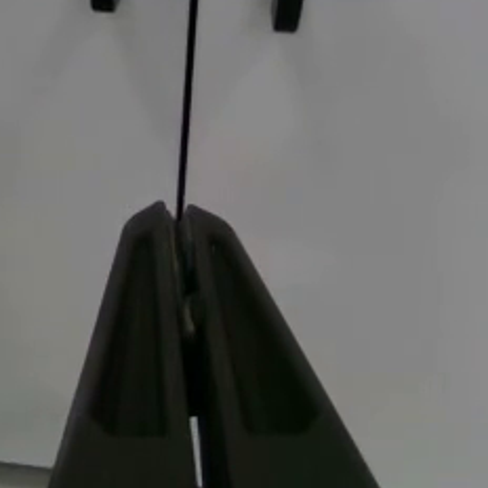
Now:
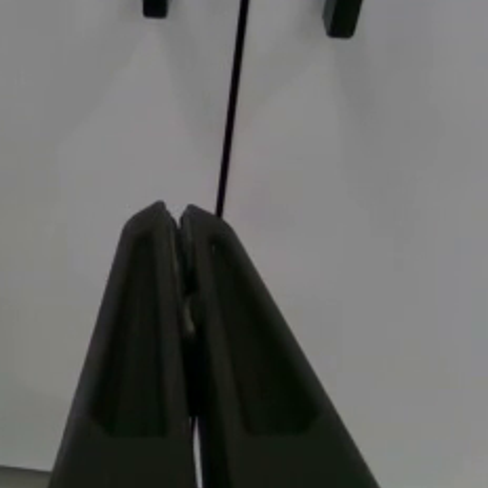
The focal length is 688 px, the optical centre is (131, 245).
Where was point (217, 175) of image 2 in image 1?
[177, 169]
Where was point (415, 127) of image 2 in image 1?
[367, 121]
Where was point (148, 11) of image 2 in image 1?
[96, 5]
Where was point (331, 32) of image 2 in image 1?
[276, 26]
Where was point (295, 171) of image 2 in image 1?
[252, 165]
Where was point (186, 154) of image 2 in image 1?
[145, 148]
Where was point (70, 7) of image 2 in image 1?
[24, 1]
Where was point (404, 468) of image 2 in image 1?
[377, 463]
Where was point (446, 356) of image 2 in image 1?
[412, 351]
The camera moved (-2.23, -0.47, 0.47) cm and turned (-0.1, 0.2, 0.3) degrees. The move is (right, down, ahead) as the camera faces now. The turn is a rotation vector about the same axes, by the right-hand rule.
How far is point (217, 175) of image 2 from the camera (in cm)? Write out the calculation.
In image 1: (177, 169)
Lens distortion: small
Corrected for the turn = (177, 169) rotated by (0.1, -0.2, -0.3) degrees = (174, 168)
Disparity in x = 174 - 217 = -43 px
Pixels from centre = 174 - 131 = 43 px
Depth = (focal length · move right - pixels from centre · move ahead) / disparity = (688 · (-2.23) - 43 · 0.47) / (-43) = (-1534.24 - 20.21) / (-43) = -1554.45 / (-43) = 36.1 cm
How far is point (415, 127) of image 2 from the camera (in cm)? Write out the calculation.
In image 1: (367, 121)
Lens distortion: small
Corrected for the turn = (367, 121) rotated by (0.1, -0.2, -0.3) degrees = (364, 119)
Disparity in x = 364 - 415 = -51 px
Pixels from centre = 364 - 131 = 233 px
Depth = (focal length · move right - pixels from centre · move ahead) / disparity = (688 · (-2.23) - 233 · 0.47) / (-51) = (-1534.24 - 109.51) / (-51) = -1643.75 / (-51) = 32.2 cm
